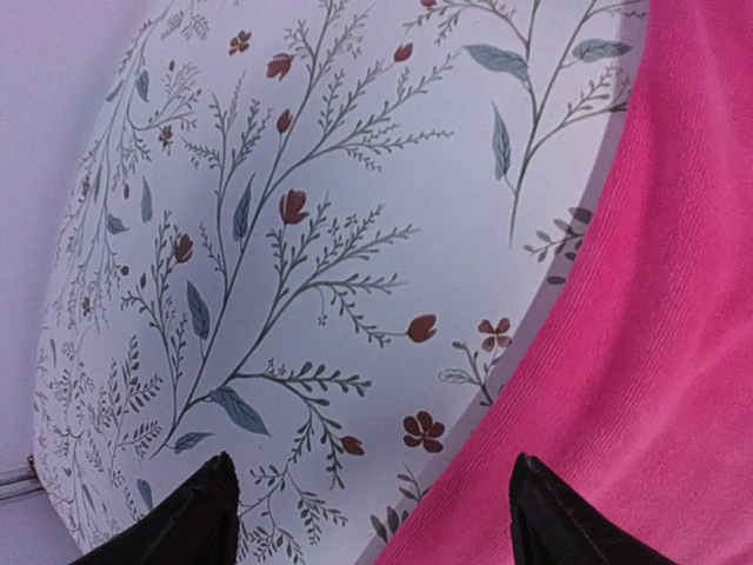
Tell me the sideways distance I'd have to cover to line up with the pink towel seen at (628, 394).
[A] left 7.8 cm
[B] right 7.8 cm

B

how far forward along the gripper's pointing direction is the pink towel relative to the finger tips

1.5 cm.

